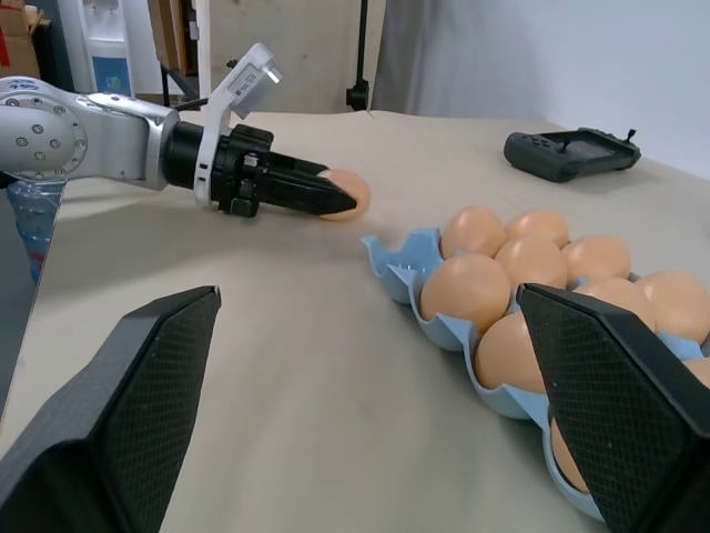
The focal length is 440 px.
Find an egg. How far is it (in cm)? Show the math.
Location: (469, 285)
Edge pixels: (427, 282), (509, 299)
Apparent size = √((509 - 427)² + (299 - 282)²) = 84 px
Actual size ≈ 4.1 cm
Depth = focal length · actual size / apparent size = 440 · 4.1 / 84 = 21.5 cm
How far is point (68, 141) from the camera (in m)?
0.283
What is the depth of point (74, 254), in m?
0.278
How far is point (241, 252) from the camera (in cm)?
30.6
